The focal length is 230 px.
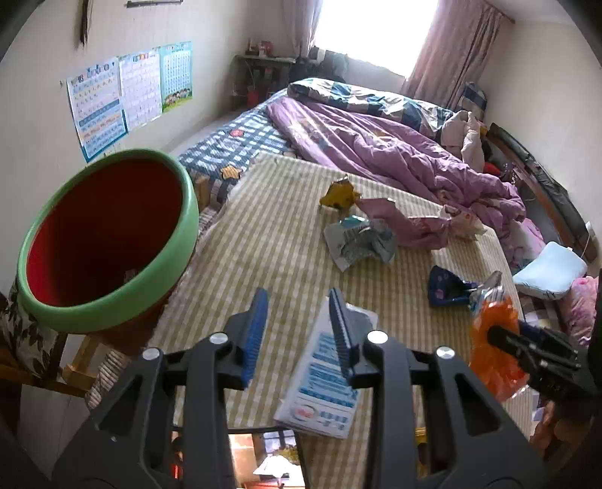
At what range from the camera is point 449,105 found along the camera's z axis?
1977mm

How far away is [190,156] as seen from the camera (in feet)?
2.871

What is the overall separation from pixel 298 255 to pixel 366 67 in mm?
2832

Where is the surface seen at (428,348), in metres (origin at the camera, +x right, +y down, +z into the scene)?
(0.143, 0.125, 0.206)

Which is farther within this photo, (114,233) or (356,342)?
(114,233)

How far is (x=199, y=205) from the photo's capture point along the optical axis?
0.767m

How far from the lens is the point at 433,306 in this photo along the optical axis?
24.2cm

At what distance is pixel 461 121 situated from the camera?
1257 mm

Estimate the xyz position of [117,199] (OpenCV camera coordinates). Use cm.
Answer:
(-26.5, -5.2, 25.7)

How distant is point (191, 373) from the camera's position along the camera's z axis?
56 millimetres

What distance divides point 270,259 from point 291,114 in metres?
1.284

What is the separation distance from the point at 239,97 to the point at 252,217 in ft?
9.111

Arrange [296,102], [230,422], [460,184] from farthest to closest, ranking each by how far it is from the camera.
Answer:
[296,102] → [460,184] → [230,422]

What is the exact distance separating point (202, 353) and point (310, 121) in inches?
54.62

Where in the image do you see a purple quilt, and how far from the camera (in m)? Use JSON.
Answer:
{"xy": [395, 151], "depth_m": 0.954}

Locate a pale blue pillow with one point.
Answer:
[549,271]

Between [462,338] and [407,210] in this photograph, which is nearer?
[462,338]

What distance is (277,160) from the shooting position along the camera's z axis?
379 millimetres

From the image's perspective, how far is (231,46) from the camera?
70.54 inches
